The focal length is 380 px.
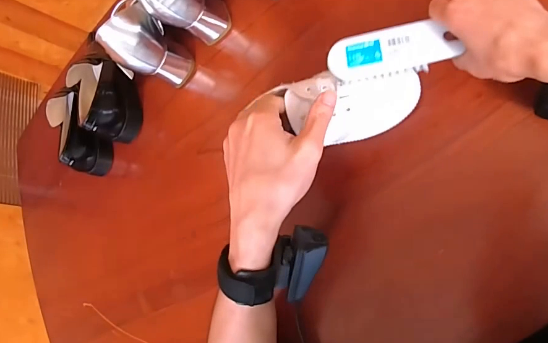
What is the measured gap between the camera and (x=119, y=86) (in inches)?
19.75

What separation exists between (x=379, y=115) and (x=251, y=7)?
230 mm

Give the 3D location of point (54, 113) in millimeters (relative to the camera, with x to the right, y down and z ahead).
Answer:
(-362, -78, 543)

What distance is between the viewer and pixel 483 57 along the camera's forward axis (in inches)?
8.92

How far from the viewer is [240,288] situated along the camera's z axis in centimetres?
27.7

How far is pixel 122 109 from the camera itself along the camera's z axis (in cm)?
50.7

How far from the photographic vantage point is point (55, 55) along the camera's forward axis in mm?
1673

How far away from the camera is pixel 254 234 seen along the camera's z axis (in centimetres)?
27.0

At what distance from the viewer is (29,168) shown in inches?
29.72

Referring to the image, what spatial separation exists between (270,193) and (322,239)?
0.074 meters

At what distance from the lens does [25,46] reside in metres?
1.567

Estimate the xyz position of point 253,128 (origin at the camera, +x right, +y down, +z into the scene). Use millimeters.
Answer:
(-15, -32, 280)

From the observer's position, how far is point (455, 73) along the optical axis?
0.303 m

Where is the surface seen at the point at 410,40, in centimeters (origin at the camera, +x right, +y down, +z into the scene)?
(10.9, -10.2, 27.6)

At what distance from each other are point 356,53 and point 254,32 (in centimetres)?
19.2
